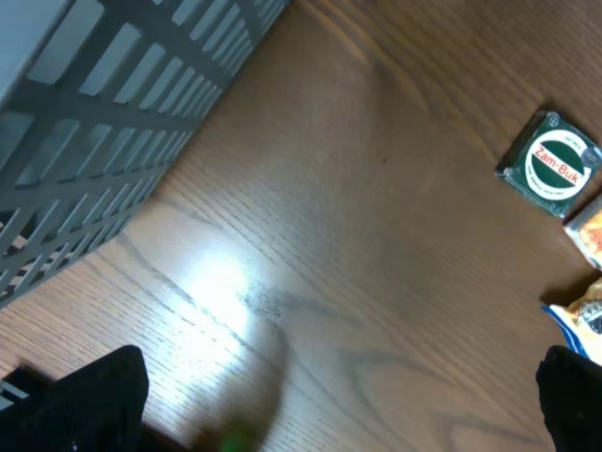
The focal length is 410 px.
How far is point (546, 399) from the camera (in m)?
0.091
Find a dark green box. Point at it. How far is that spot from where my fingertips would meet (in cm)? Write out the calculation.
Where the fingertips would meet: at (335, 371), depth ≈ 9.5 cm
Dark green box: at (549, 165), depth ≈ 32.7 cm
Forward = object depth − fingertip depth = 32.7 − 9.5 = 23.2 cm
Right of the fingertips ≈ 17.1 cm
Down from the fingertips ≈ -8.4 cm
Total distance = √(forward² + right² + down²) = √(23.2² + 17.1² + (-8.4)²) = 30.0 cm
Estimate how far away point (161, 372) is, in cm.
36.3
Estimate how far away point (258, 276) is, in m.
0.354
